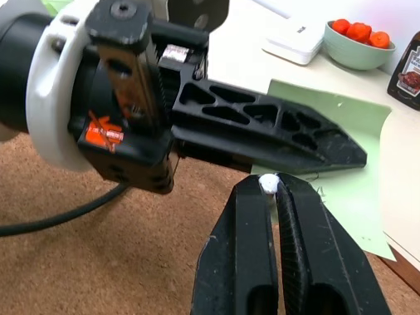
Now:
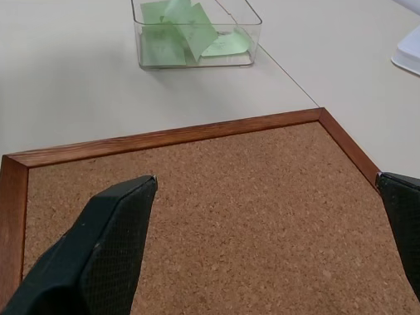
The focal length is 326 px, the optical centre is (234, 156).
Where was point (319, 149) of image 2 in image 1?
hidden
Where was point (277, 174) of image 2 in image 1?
hidden
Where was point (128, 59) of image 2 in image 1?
hidden
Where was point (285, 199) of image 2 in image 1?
hidden
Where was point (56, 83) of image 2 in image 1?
out of view
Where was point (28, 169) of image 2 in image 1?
out of view
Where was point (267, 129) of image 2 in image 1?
hidden
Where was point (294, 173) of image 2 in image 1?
hidden
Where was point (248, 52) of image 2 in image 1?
hidden
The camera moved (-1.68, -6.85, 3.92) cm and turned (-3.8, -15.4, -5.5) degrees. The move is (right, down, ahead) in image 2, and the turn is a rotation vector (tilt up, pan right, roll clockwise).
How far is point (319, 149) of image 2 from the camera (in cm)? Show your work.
Same point in image 1: hidden, so can't triangulate
Depth ≈ 29.7 cm
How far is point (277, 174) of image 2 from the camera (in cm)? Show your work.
Same point in image 1: hidden, so can't triangulate
Depth ≈ 26.7 cm
